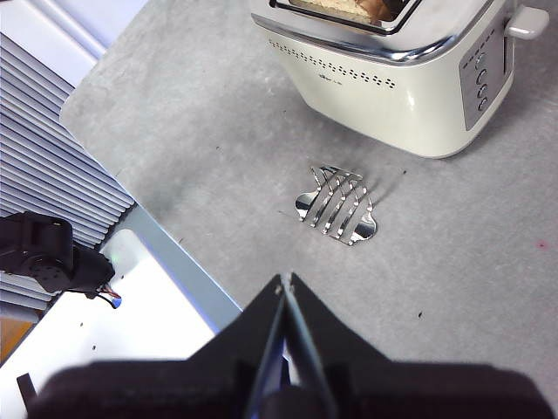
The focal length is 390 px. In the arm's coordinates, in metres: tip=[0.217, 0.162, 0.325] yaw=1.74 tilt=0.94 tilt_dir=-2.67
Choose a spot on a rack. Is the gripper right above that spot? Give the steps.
Rack: at (336, 203)
Where the gripper would land: (408, 388)
Error right in the image: about -0.055 m
Error up in the image: about 0.210 m
Image right, in the arm's axes = (cos(yaw), sin(yaw)) = (cos(1.74), sin(1.74)) = (-0.168, 0.986)
Image up, in the arm's axes = (-sin(yaw), cos(yaw)) = (-0.986, -0.168)
Move = error right * image right + error up * image up = -0.055 * (-0.168, 0.986) + 0.210 * (-0.986, -0.168) = (-0.198, -0.090) m
New position = tip + move = (0.217, 0.162) + (-0.198, -0.090) = (0.019, 0.072) m
Length of the move = sqrt((-0.198)^2 + (-0.090)^2) = 0.217 m
Lined up (within 0.02 m)? 0.217 >= 0.02, so no
